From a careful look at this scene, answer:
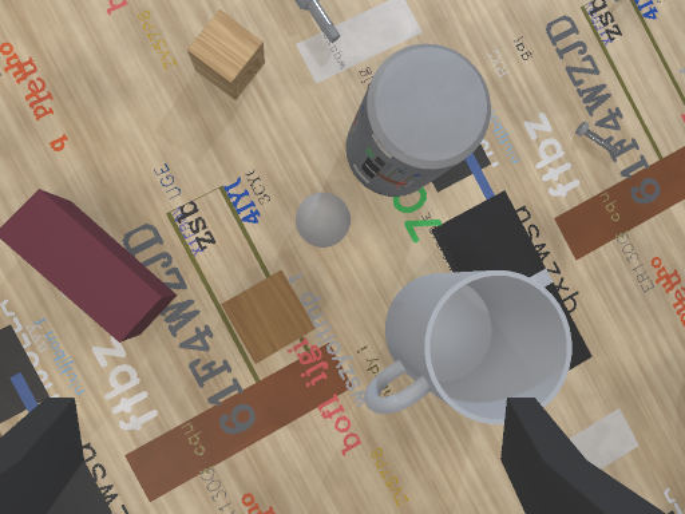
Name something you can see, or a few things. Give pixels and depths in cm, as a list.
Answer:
- mug (474,343): 41.3 cm
- ball (323,220): 36.8 cm
- bolt (596,138): 42.8 cm
- block (268,316): 35.5 cm
- can (418,119): 30.6 cm

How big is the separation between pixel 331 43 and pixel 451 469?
0.341 m

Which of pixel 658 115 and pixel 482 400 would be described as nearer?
pixel 482 400

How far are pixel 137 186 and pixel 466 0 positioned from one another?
29.6 centimetres

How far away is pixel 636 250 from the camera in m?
0.436

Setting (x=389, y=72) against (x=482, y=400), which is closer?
(x=389, y=72)

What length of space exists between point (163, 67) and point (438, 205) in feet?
0.762

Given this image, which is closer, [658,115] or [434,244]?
[434,244]

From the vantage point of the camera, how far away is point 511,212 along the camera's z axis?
425mm

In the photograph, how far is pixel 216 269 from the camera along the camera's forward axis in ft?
1.303

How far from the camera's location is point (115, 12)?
39.7 centimetres

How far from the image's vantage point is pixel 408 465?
40.7cm

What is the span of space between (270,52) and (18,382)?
30.2 centimetres

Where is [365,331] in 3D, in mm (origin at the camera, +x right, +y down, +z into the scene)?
(18, 57, 408)

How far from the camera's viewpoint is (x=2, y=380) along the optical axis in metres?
0.377

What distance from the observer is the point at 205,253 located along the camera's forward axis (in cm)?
39.7

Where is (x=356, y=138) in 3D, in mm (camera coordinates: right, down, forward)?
(9, -79, 355)

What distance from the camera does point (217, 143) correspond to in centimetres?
40.1
